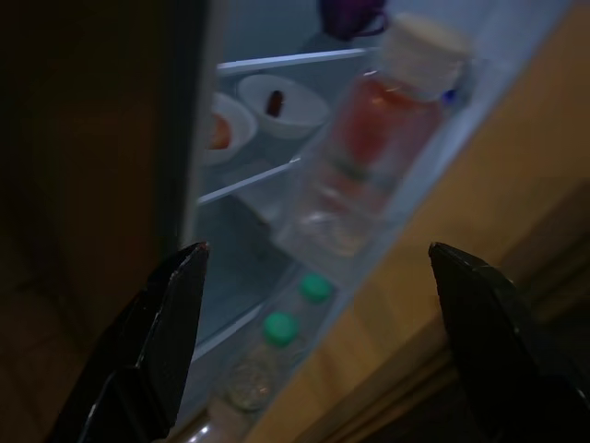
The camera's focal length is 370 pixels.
Q: So how far away from us is the spot at [177, 292] in this picture in centimeters? Answer in JSON.
A: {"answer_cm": 8.0}
Q: 6.4 cm — is the spot at [500, 285] closer than that to the camera? Answer in JSON.
A: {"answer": false}
Q: Depth ordering question: the spot at [121, 326] in front of the spot at [447, 325] relative to the camera? Answer in JSON.
A: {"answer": true}
Q: Has the spot at [472, 308] got more than 12 cm of space between it and the camera? Answer in JSON.
A: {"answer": false}
Q: Depth estimate for the spot at [135, 416], please. (in centimeters) Answer in JSON.
A: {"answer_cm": 6.7}
Q: Distance of the spot at [492, 270] from the lens in centimeters? Answer in JSON.
A: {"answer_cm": 8.7}
